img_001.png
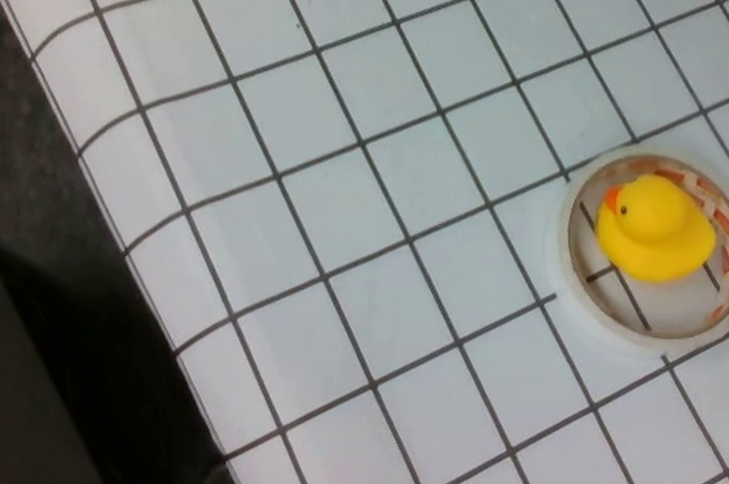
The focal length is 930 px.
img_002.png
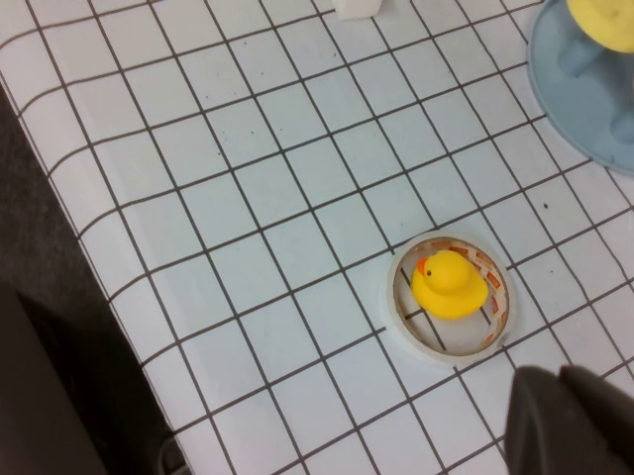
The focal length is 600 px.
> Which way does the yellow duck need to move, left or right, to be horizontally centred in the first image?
left
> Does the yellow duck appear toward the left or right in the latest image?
right
